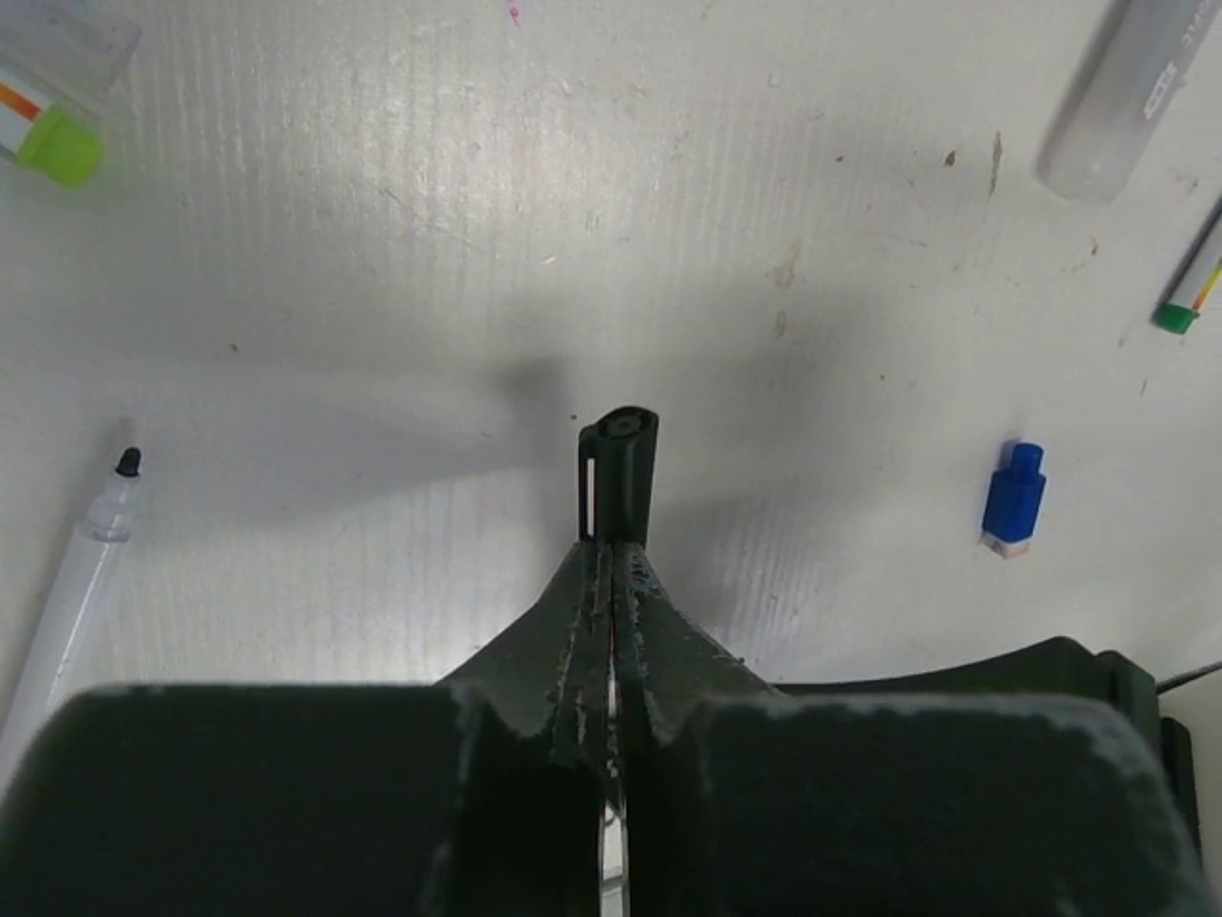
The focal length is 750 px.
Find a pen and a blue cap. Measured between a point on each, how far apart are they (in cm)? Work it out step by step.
Pen: at (100, 535), depth ≈ 13.4 cm
Blue cap: at (1016, 491), depth ≈ 24.5 cm
Gap across the image ≈ 22.6 cm
Depth gap = 24.5 − 13.4 = 11.1 cm
Distance = √(gap across the image² + depth gap²) = √(22.6² + 11.1²) = 25.2 cm
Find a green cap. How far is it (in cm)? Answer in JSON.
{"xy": [58, 148], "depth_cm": 10.7}
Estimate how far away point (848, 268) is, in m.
0.188
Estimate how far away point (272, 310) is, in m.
0.136
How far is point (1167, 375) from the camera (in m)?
0.269
